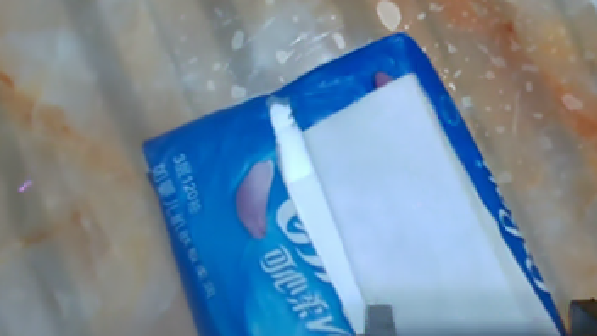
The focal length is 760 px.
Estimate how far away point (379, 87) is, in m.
0.221
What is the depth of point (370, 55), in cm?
22.7
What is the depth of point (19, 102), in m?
0.277
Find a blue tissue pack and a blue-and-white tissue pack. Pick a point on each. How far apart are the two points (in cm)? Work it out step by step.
Blue tissue pack: at (262, 294), depth: about 20.6 cm
Blue-and-white tissue pack: at (336, 212), depth: about 20.9 cm
Difference in the image plane: about 2.9 cm
Depth difference = 20.9 - 20.6 = 0.3 cm
Total distance = sqrt(difference in the image plane^2 + depth difference^2) = sqrt(2.9^2 + 0.3^2) = 2.9 cm
